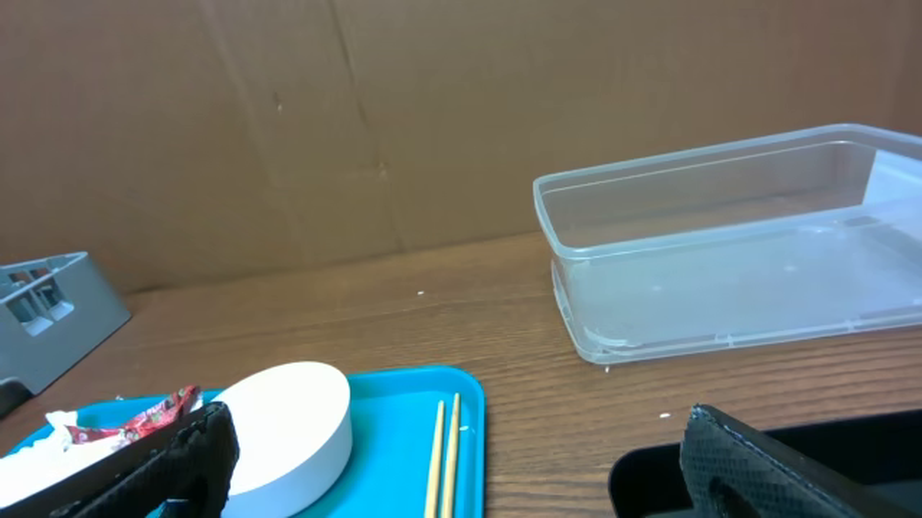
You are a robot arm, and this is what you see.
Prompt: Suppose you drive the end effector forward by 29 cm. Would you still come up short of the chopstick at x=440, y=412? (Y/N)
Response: N

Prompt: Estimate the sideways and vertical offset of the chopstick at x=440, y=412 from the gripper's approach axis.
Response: Left: 0.014 m, then down: 0.184 m

